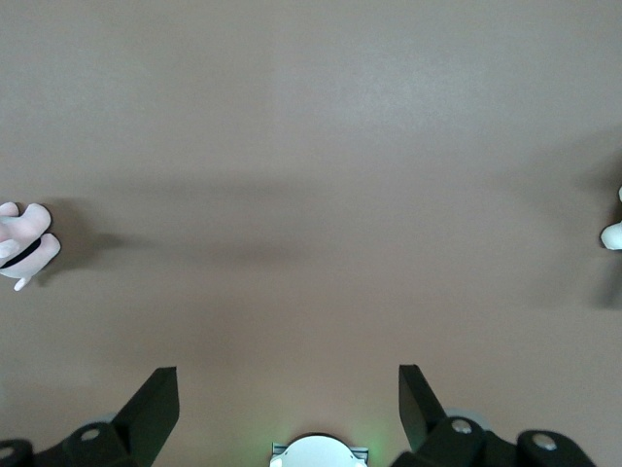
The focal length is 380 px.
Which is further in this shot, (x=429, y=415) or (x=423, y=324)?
(x=423, y=324)

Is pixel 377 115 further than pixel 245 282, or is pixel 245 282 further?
pixel 245 282

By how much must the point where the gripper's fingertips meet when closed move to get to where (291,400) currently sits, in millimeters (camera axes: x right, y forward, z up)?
(-30, 525, -244)

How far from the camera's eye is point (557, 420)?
0.679 m

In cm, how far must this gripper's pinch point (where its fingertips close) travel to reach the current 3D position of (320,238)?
44.6

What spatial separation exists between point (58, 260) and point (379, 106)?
1.913 feet

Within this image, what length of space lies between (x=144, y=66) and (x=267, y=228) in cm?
29.9

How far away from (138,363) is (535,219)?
0.720 metres

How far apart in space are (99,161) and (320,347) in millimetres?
473

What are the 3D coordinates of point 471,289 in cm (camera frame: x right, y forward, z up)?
(26.1, 61.9, -9.0)

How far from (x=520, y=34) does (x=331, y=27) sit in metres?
0.262

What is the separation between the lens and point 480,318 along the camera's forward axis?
2.073 ft

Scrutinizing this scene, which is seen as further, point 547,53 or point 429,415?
point 547,53

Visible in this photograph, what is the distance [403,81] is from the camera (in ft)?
1.768

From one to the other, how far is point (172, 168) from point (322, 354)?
0.399m

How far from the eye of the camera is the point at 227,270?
0.626m

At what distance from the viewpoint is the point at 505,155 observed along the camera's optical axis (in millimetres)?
560

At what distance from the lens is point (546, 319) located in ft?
2.059

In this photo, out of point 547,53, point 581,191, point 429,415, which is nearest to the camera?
point 429,415

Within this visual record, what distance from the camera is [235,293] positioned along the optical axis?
63.7 centimetres

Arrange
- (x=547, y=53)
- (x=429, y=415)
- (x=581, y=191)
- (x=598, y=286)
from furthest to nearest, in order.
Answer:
(x=598, y=286) → (x=581, y=191) → (x=547, y=53) → (x=429, y=415)

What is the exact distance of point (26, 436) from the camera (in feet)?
2.409

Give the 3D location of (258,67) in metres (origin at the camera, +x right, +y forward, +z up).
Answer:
(-0.080, 0.542, 0.242)

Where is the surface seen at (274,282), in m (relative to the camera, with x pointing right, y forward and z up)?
(-0.065, 0.629, -0.079)

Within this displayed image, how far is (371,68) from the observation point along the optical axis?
1.758 feet

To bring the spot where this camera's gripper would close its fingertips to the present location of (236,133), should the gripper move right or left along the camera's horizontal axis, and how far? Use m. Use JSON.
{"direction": "left", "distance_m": 0.105}

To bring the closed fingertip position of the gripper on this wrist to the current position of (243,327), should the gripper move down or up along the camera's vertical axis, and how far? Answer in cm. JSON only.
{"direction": "down", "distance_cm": 10.1}
